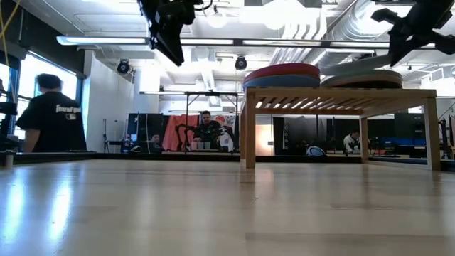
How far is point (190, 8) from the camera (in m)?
0.526
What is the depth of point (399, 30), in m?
0.505
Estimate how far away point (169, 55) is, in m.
0.542
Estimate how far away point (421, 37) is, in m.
0.486
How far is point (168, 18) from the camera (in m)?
0.466
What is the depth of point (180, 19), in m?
0.546
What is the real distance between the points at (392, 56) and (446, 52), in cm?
10.5
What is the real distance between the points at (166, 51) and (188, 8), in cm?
10.9
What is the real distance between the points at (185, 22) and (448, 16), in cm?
57.8
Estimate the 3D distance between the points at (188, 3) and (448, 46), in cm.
53.1
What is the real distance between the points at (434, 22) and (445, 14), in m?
0.033
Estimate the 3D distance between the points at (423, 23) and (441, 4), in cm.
3.8
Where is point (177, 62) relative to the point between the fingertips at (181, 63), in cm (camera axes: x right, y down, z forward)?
-1.2, -0.5, 0.8
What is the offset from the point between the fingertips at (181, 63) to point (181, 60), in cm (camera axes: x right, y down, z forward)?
0.3, -0.2, -1.5
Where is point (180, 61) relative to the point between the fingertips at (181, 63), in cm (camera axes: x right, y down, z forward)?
0.0, 0.0, -1.7
